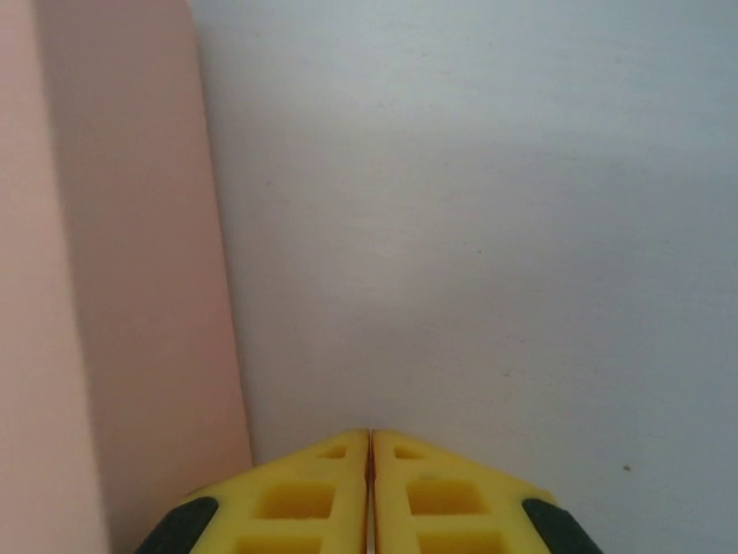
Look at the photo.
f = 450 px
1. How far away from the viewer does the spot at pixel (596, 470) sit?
8.1 cm from the camera.
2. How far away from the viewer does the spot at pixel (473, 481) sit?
6.9 cm from the camera.
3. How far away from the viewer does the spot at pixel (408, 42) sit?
8.7 cm from the camera.
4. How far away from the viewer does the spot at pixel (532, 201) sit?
8.2 cm from the camera.
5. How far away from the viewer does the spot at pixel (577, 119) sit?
8.0 cm from the camera.
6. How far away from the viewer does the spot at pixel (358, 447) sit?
8.1 cm from the camera.
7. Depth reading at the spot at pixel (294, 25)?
That's 9.2 cm.
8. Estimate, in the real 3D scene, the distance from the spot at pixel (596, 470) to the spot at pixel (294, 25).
I get 10.5 cm.
